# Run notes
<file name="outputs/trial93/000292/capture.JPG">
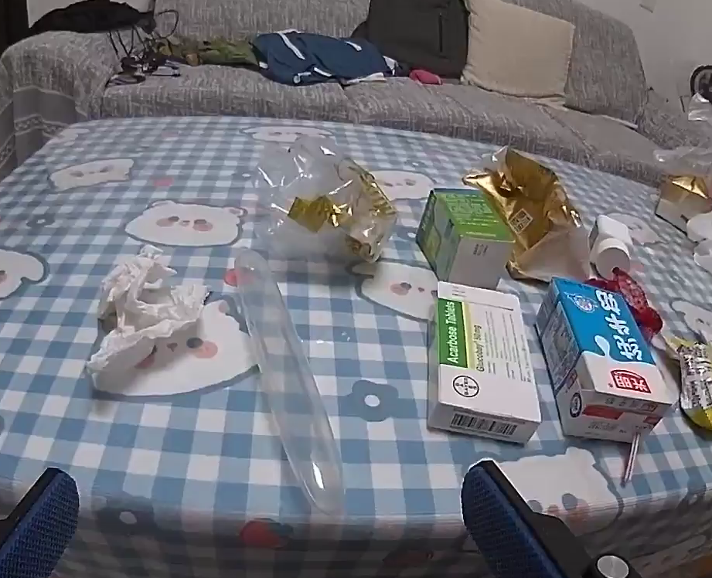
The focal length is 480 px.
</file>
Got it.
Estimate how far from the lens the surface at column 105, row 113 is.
~0.999 m
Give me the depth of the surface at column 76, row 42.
~0.946 m
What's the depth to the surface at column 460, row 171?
~0.593 m
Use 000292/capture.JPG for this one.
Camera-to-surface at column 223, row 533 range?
~0.191 m
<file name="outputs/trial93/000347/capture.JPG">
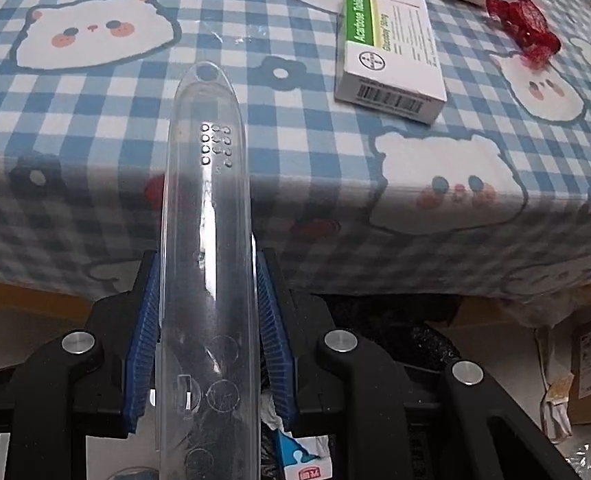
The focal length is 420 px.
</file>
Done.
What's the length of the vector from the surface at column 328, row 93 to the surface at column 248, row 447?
~0.184 m
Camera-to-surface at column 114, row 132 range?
~0.184 m
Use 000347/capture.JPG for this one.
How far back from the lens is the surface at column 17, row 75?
~0.186 m
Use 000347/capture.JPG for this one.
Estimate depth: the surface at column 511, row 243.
~0.272 m
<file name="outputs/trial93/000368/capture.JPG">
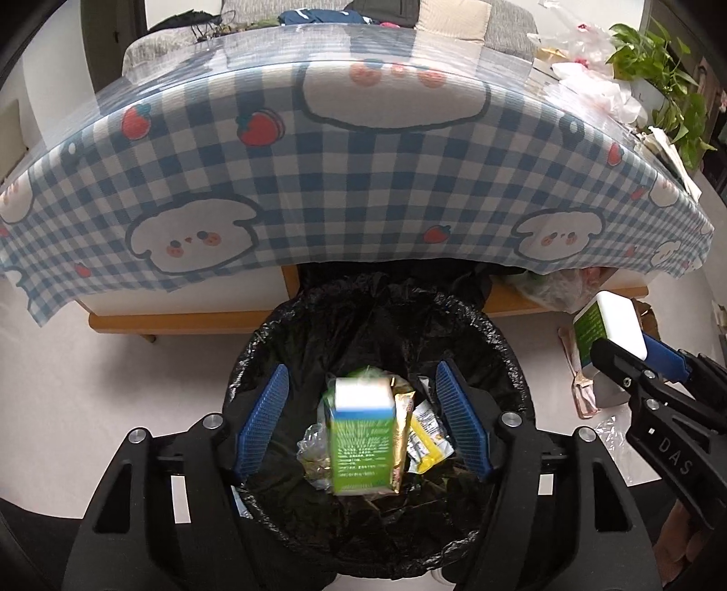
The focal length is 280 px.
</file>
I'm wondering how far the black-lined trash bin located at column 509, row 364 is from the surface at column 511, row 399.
~0.036 m
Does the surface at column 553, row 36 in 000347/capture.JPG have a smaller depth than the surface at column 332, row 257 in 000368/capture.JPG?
no
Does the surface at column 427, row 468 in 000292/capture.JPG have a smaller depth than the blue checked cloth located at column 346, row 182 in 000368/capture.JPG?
no
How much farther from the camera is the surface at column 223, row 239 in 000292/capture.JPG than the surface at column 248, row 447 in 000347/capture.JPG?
0.261 m
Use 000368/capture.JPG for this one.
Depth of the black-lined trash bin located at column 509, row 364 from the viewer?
~0.243 m
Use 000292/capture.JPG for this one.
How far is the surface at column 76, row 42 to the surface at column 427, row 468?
~1.257 m
